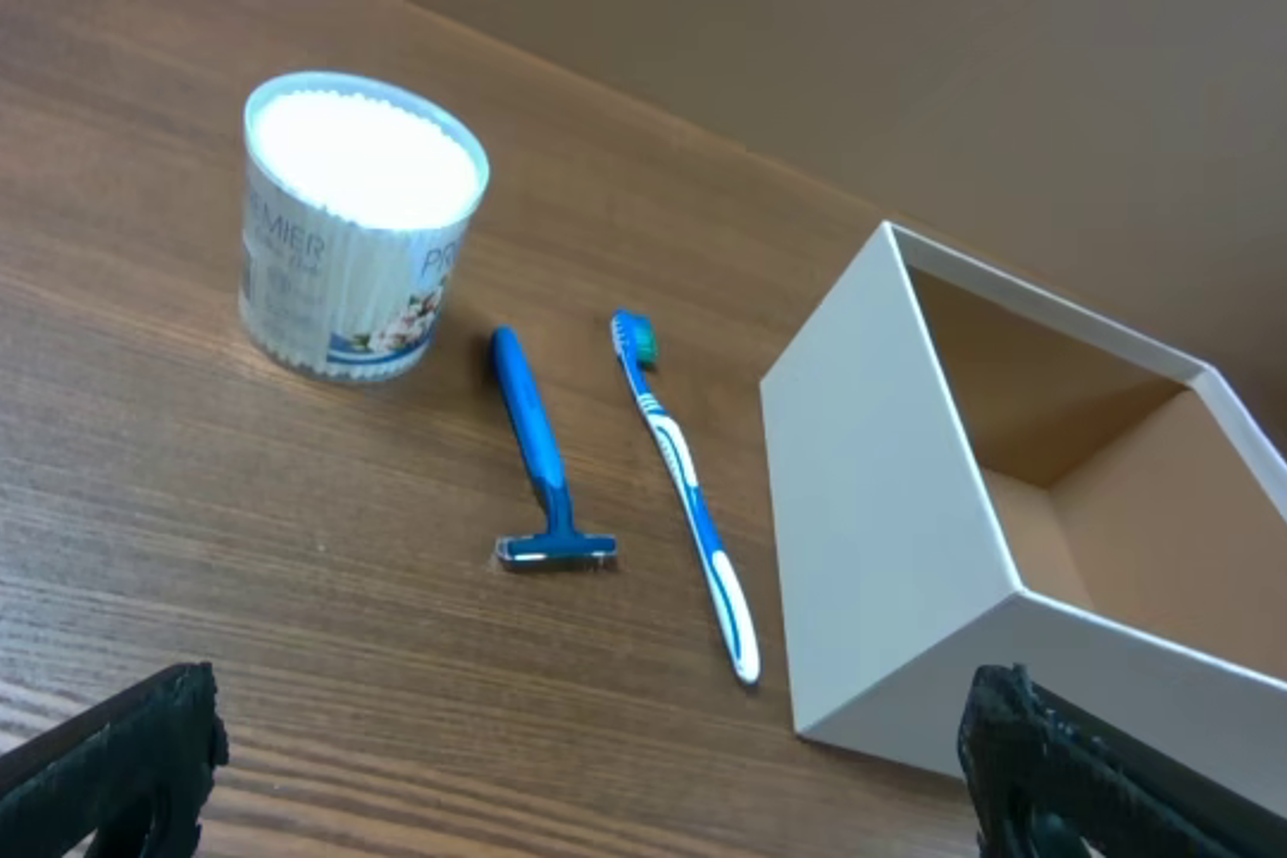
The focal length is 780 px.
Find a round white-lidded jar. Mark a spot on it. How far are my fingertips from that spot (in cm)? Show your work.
Where the fingertips would meet: pixel (588, 705), depth: about 9.5 cm
Round white-lidded jar: pixel (368, 165), depth: about 25.3 cm
Ahead = object depth - fingertip depth = 25.3 - 9.5 = 15.8 cm
Right of the fingertips: about -7.4 cm
Down from the fingertips: about -12.1 cm
Distance = sqrt(ahead^2 + right^2 + down^2) = sqrt(15.8^2 + (-7.4)^2 + (-12.1)^2) = 21.2 cm
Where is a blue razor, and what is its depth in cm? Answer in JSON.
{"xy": [558, 549], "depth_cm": 26.8}
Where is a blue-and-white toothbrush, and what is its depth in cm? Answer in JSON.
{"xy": [628, 325], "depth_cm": 36.6}
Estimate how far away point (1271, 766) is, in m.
0.243
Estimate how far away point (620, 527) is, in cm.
29.5
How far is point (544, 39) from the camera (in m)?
0.548
